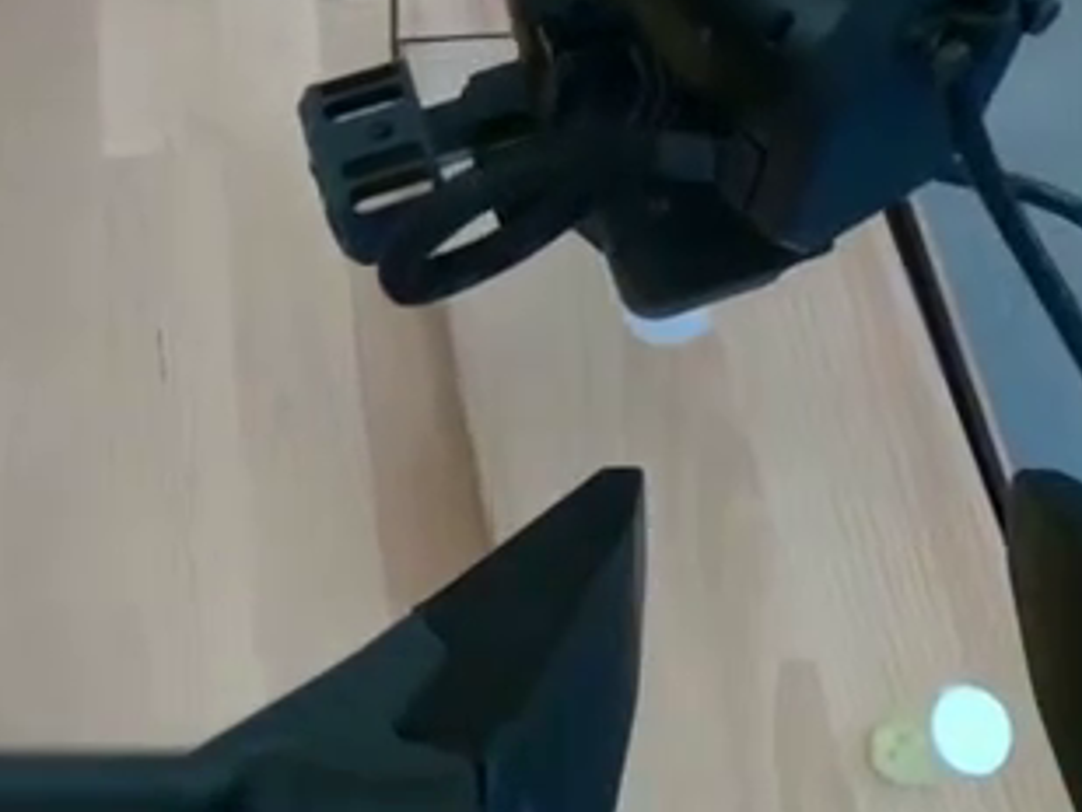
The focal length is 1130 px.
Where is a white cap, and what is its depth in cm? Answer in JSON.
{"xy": [975, 736], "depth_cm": 34.8}
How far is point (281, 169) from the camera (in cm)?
49.7
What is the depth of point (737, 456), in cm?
44.0
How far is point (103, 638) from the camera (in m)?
0.399
